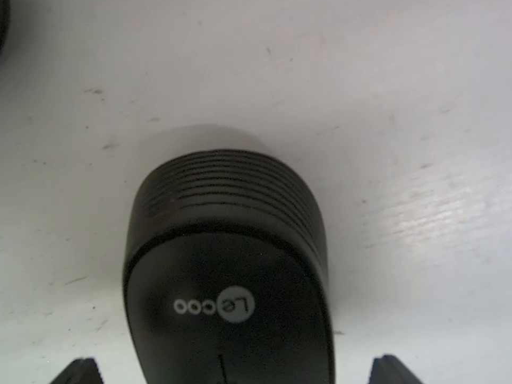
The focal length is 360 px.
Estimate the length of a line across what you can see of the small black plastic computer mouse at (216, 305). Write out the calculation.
Real span: about 5.2 cm
Edges: (126, 312), (326, 298)
Span in the image = sqrt((326 - 126)^2 + (312 - 298)^2) = 200 px
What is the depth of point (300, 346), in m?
0.09
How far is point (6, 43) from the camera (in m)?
0.11
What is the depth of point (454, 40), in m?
0.09
